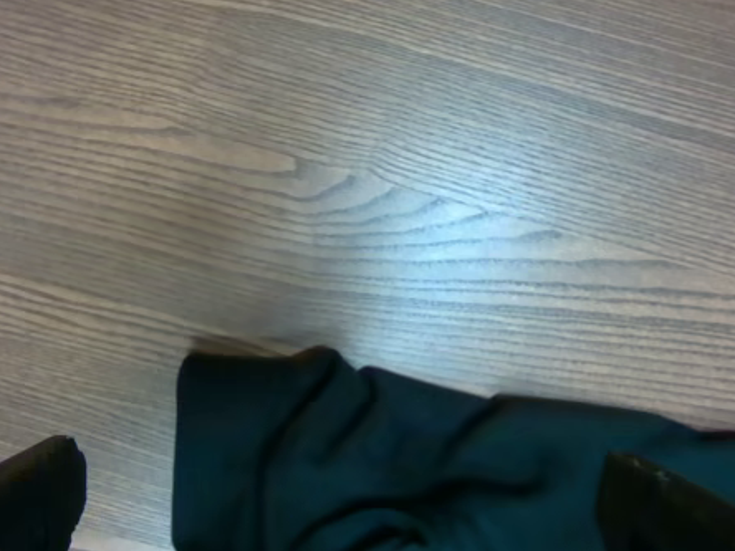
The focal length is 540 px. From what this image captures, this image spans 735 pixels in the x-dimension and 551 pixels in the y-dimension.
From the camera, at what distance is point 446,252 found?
0.369m

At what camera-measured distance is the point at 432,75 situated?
0.360 m

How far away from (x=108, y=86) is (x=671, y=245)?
1.301 feet

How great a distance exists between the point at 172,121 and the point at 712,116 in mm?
367

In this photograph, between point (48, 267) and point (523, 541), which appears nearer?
point (48, 267)

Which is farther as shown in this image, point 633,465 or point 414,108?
point 414,108

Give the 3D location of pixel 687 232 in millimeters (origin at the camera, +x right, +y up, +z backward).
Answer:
(223, 30, -382)

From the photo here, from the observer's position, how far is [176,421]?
0.356 metres

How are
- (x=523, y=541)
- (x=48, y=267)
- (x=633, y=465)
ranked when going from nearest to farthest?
1. (x=633, y=465)
2. (x=48, y=267)
3. (x=523, y=541)

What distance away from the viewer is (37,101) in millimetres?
340

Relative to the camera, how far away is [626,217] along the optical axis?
1.240 feet

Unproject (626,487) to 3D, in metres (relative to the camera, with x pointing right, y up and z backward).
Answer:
(0.042, -0.034, -0.088)

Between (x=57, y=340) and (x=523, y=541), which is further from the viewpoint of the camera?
(x=523, y=541)

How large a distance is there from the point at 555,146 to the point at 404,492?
0.853ft

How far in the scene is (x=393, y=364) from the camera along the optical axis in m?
0.372

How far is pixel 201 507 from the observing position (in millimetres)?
365

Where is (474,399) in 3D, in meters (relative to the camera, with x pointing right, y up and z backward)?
(0.074, -0.086, -0.377)

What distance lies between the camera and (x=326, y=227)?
36.1 centimetres

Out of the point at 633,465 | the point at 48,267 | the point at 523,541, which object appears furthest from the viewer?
the point at 523,541

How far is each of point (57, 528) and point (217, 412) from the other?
281mm

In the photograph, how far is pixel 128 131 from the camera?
346mm

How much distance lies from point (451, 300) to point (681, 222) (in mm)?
170

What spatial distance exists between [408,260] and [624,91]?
0.187 meters
